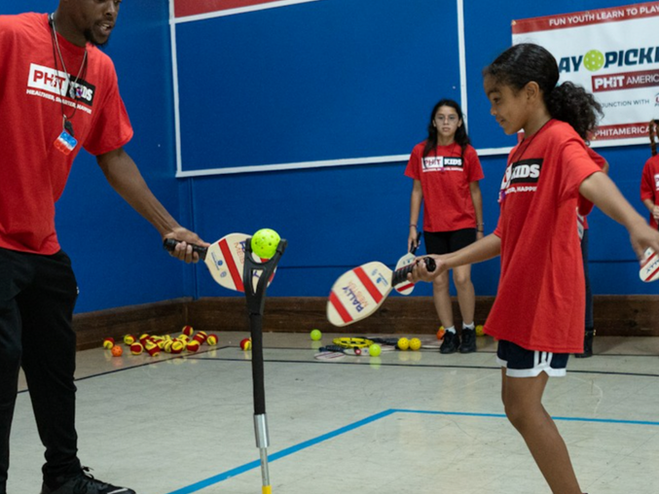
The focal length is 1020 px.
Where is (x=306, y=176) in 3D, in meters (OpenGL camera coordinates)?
(-0.22, 0.67, -9.69)

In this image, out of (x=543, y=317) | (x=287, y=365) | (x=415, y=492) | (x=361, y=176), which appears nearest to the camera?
(x=543, y=317)

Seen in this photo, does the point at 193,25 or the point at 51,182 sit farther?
the point at 193,25

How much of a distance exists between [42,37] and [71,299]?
1.03m

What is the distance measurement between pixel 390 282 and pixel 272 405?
274 centimetres

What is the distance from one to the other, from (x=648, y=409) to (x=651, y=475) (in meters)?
1.40

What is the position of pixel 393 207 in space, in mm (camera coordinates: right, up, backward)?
(583, 360, -9300)

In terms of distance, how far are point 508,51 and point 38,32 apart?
67.9 inches

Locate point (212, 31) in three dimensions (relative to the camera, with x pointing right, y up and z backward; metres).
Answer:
(-1.16, 2.15, -10.05)

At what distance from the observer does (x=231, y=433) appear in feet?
17.7

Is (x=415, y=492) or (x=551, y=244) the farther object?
(x=415, y=492)

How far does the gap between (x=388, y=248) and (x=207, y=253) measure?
227 inches

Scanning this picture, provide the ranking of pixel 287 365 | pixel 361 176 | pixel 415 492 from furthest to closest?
pixel 361 176 → pixel 287 365 → pixel 415 492

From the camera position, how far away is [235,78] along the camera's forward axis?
994cm

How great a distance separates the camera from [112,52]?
370 inches

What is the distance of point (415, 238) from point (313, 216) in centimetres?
146

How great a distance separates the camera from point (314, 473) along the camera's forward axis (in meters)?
4.51

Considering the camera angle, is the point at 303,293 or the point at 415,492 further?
the point at 303,293

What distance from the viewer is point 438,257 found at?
356 centimetres

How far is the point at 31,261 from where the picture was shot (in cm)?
376

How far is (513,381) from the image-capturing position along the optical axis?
345cm

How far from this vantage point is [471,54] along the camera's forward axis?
884 cm

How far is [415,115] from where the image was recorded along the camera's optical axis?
9.13m
